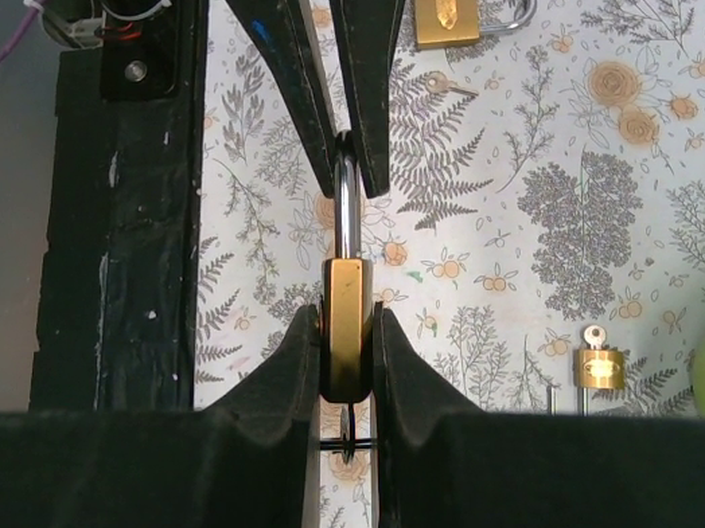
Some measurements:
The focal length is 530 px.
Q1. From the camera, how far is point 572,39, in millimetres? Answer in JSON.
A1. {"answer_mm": 422}

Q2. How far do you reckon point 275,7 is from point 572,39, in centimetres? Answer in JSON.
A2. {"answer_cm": 40.3}

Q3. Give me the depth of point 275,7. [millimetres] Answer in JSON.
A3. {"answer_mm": 97}

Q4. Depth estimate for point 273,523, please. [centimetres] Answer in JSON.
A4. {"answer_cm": 6.1}

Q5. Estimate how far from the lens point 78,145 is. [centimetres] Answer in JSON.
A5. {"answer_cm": 45.1}

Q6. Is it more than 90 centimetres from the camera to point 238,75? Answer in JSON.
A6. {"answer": false}

